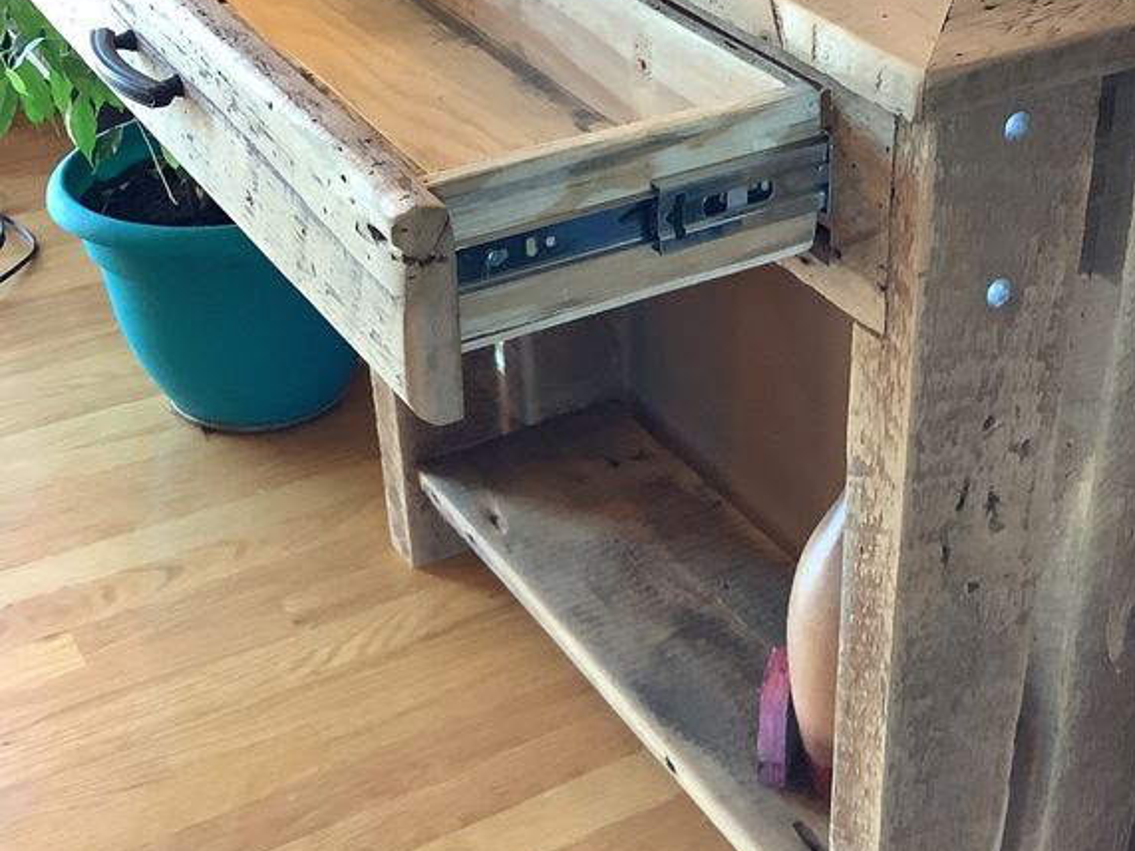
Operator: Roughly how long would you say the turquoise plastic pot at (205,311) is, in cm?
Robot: 36 cm
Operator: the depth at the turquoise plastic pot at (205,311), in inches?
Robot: 107 in
